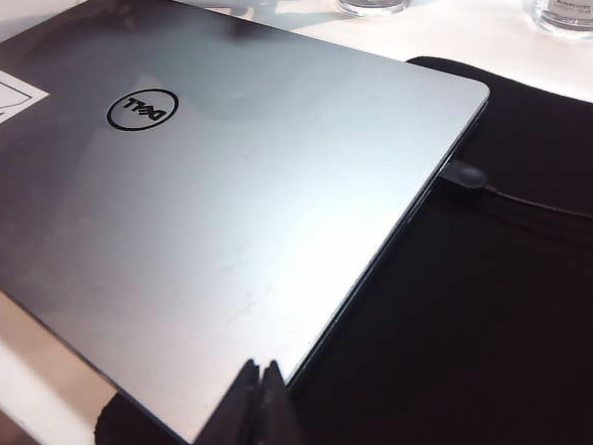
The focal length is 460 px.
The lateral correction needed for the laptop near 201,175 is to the left.
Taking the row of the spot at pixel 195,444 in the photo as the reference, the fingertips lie above it.
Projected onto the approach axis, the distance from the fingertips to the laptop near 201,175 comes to 131 millimetres.
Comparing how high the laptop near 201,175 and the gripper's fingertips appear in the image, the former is higher.
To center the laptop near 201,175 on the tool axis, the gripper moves 44 millimetres left and 23 millimetres down.
